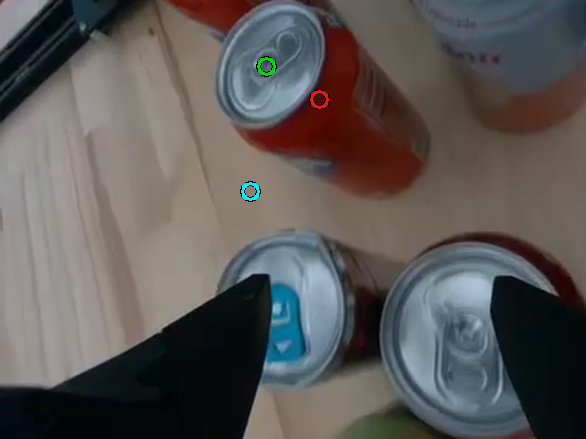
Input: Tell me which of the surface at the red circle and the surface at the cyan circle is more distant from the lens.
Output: surface at the cyan circle
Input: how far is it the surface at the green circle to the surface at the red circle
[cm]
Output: 2.8
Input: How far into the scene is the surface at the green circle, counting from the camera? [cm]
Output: 19.0
